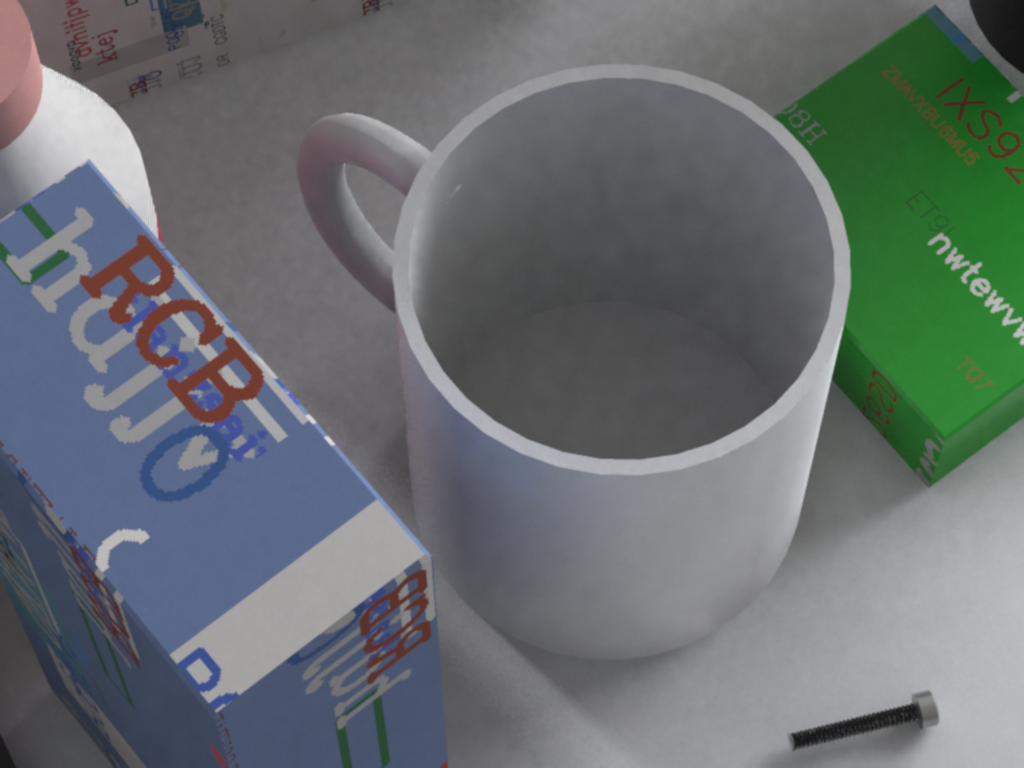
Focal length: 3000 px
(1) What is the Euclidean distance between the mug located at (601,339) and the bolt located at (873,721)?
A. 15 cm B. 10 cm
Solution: B.
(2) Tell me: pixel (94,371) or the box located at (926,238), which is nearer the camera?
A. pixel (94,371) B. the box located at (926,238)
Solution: A.
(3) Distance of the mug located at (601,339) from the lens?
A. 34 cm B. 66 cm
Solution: B.
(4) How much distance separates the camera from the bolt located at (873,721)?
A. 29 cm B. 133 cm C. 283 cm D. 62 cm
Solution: D.
